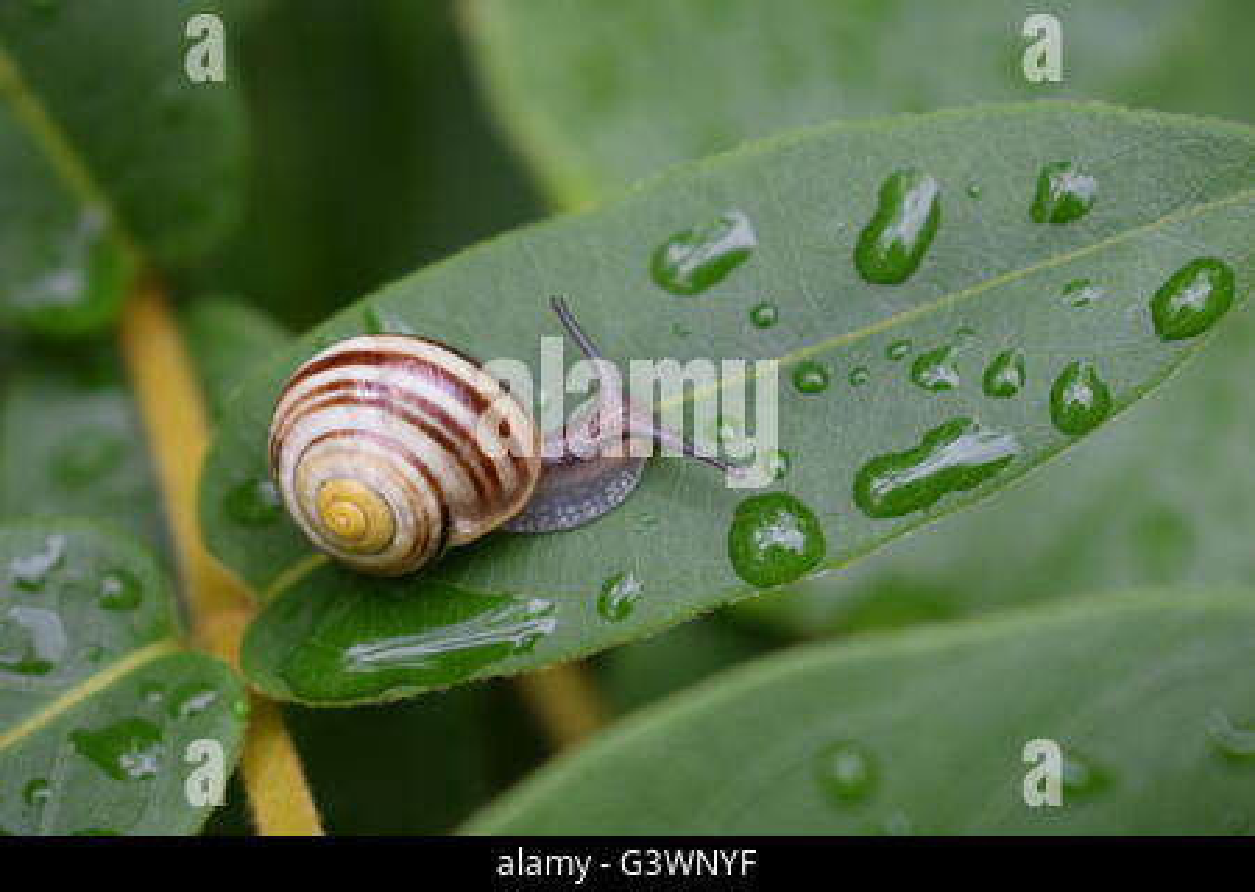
[INFO] closer to viewer the dew on leaf at <932, 469> vs the yellow stem at <193, 561>: the dew on leaf
[INFO] the snail shell at <400, 452> depth estimate: 0.167 metres
[INFO] the water droplet at <455, 639> camera range: 0.155 metres
[INFO] line length point <1094, 759> to the water droplet at <455, 639>: 0.045 metres
[INFO] point <935, 759> range from camera: 0.151 metres
